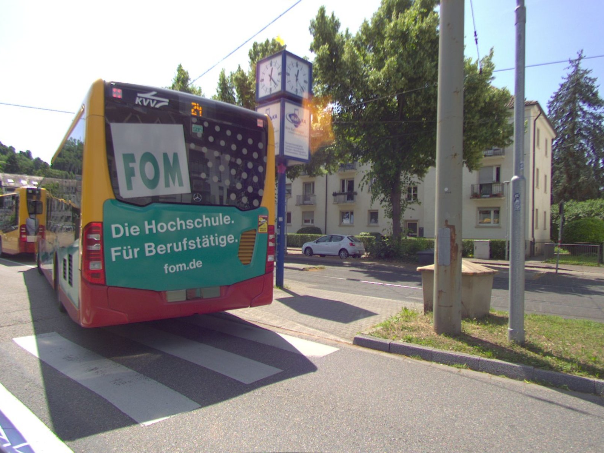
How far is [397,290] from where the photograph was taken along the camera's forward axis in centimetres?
1049

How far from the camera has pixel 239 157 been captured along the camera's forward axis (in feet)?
16.4

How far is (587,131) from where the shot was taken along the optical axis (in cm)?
3964

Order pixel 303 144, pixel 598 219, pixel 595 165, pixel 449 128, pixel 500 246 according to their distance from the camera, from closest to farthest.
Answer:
pixel 449 128, pixel 303 144, pixel 500 246, pixel 598 219, pixel 595 165

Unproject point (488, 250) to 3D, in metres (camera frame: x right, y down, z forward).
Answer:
(11.40, 1.41, 23.54)

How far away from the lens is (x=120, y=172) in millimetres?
4074

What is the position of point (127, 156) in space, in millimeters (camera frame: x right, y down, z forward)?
(-1941, -753, 4104)

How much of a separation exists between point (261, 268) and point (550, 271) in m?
17.7

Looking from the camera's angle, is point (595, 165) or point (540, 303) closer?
point (540, 303)

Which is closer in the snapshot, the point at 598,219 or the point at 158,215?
the point at 158,215

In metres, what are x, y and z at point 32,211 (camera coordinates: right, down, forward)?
(-9.51, -0.52, 12.93)

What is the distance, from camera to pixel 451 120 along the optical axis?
491cm

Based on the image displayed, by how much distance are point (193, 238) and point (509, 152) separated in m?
27.7

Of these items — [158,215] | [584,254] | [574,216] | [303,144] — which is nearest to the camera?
[158,215]

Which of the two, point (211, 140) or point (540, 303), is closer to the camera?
point (211, 140)

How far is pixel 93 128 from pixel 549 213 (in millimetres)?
36891

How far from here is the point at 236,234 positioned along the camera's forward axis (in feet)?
16.2

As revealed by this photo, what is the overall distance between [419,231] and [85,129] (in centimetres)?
2966

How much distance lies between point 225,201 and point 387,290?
272 inches

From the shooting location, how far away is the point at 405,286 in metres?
11.4

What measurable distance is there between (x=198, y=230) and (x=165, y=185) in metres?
0.65

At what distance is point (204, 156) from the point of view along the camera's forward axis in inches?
181

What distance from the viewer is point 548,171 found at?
32.7 metres
